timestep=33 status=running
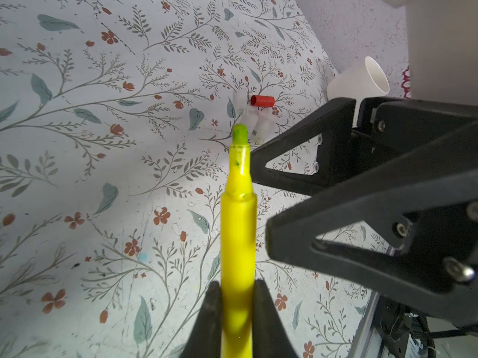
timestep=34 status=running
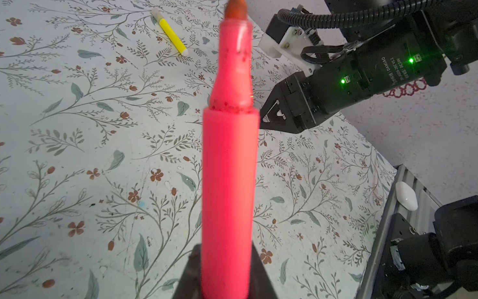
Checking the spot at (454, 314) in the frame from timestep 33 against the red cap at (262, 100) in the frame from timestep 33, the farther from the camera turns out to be the red cap at (262, 100) in the frame from timestep 33.
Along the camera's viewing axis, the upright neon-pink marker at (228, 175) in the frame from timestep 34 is 5.7 centimetres out.
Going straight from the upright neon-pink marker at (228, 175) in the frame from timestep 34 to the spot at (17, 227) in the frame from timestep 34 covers 23.9 centimetres.
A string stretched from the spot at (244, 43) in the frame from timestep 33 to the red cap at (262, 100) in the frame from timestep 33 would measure 12.2 centimetres.
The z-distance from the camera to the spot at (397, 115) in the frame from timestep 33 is 9.7 centimetres.
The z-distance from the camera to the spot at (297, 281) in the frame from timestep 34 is 29.5 centimetres.
